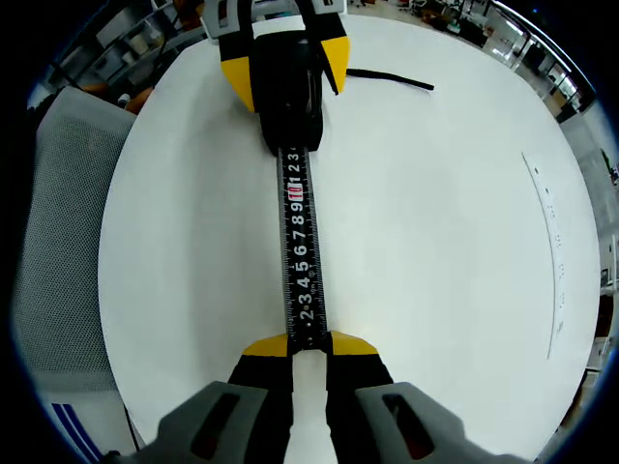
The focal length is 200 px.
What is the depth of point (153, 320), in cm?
13.1
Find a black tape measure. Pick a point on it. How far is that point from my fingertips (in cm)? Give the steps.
Where the fingertips would meet: pixel (316, 331), depth ≈ 12.5 cm
Black tape measure: pixel (304, 295), depth ≈ 11.9 cm
Forward = object depth - fingertip depth = 11.9 - 12.5 = -0.6 cm
Right of the fingertips ≈ -0.8 cm
Down from the fingertips ≈ -2.8 cm
Total distance = √(forward² + right² + down²) = √((-0.6)² + (-0.8)² + (-2.8)²) = 3.0 cm
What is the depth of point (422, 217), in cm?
13.7
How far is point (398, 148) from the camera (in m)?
0.150
